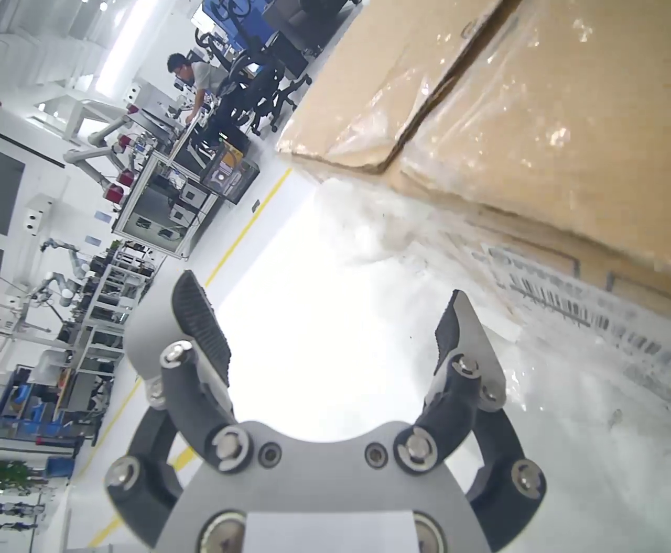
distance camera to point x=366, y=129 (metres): 0.10
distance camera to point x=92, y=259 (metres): 4.39
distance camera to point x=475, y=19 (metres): 0.08
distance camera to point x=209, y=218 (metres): 3.31
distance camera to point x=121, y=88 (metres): 5.32
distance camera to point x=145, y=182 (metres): 2.74
